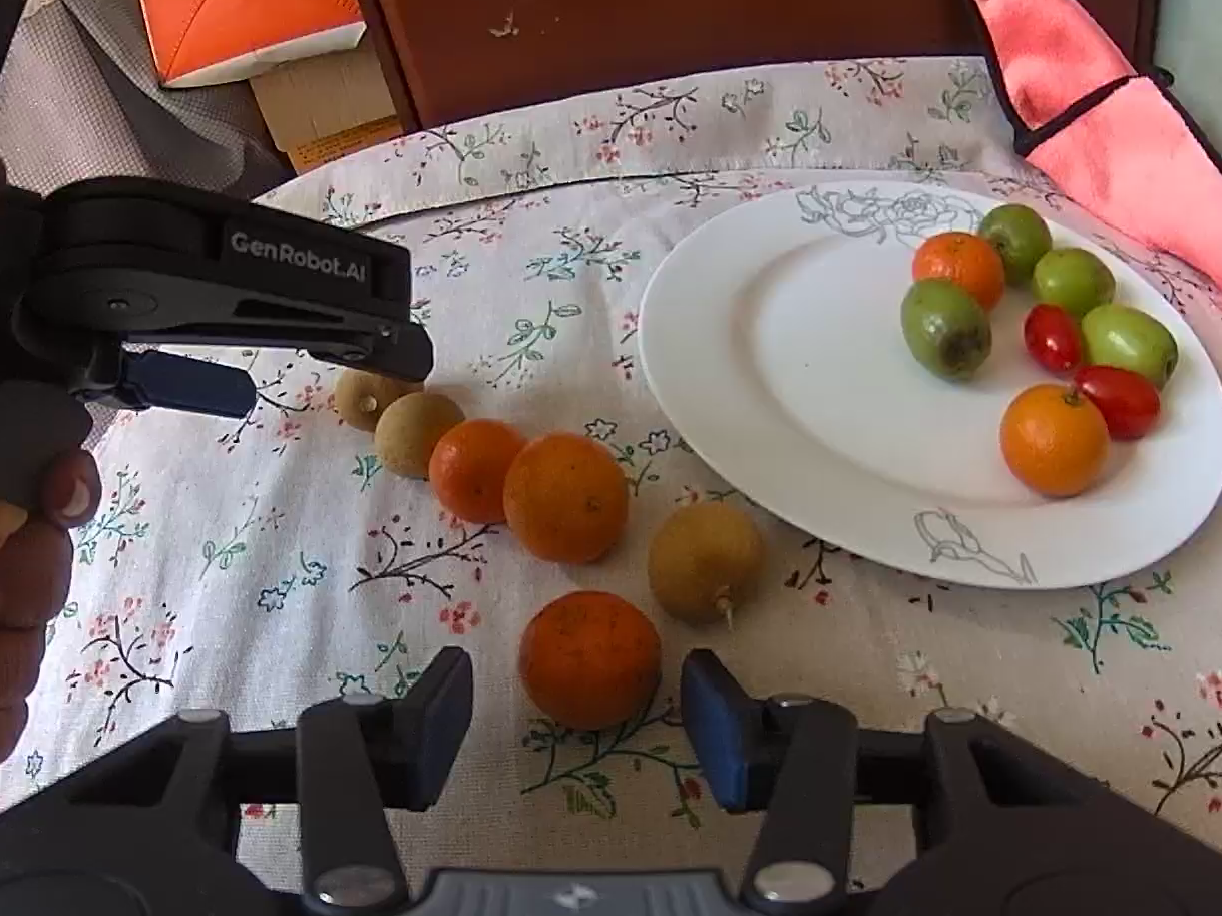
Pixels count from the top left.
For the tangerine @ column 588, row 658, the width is 3.1cm.
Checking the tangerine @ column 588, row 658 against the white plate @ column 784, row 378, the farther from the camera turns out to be the white plate.
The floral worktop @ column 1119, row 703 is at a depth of 14.0cm.
